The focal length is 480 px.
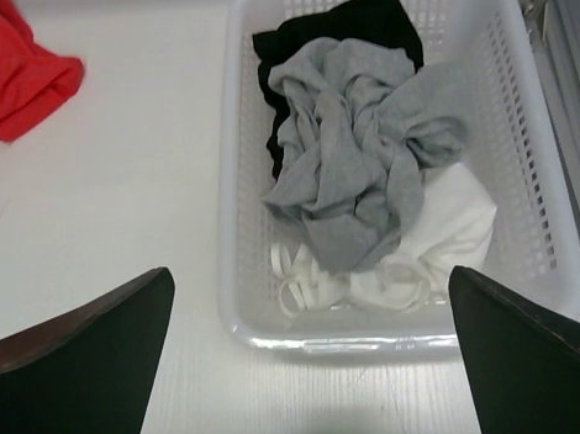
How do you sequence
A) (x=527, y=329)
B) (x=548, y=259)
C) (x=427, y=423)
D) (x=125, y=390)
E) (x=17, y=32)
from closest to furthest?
(x=527, y=329), (x=125, y=390), (x=548, y=259), (x=427, y=423), (x=17, y=32)

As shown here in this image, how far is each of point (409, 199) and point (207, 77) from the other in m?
0.306

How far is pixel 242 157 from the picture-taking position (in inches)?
16.16

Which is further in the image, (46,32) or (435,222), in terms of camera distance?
(46,32)

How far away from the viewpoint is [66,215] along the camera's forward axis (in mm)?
514

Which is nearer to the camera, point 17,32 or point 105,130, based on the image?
point 105,130

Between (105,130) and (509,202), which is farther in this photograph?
(105,130)

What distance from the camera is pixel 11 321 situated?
1.567 ft

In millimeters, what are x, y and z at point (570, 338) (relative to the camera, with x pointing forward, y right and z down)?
(85, 52, 22)

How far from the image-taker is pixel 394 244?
372mm

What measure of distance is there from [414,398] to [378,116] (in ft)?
0.799

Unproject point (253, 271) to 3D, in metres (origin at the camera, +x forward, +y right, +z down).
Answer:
(0.397, -0.029, 0.045)

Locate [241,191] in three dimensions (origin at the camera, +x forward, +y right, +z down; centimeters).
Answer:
(39.7, -3.9, -2.1)

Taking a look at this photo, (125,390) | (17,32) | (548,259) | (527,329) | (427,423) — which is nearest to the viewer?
(527,329)

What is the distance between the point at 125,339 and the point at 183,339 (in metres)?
0.352

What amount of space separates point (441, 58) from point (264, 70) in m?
0.198

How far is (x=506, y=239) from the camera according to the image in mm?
412

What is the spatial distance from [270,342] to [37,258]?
0.970 ft

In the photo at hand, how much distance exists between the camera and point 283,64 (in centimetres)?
43.1

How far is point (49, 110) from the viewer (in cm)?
56.1

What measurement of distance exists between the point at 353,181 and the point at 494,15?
0.229 meters

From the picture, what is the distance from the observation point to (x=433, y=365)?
1.372 ft

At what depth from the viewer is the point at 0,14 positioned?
61.2 centimetres
